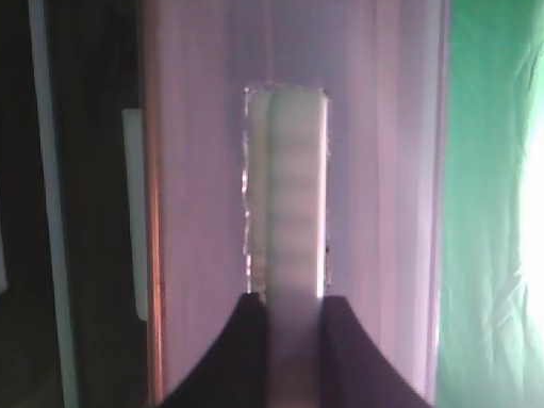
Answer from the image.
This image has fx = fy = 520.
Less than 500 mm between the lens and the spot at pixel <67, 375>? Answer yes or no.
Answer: yes
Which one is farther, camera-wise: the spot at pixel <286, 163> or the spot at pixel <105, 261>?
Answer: spot at pixel <105, 261>
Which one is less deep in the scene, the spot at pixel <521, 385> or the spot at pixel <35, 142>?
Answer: spot at pixel <35, 142>
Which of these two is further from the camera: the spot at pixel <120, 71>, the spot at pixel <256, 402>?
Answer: spot at pixel <120, 71>
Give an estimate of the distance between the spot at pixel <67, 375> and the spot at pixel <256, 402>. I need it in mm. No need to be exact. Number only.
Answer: 229
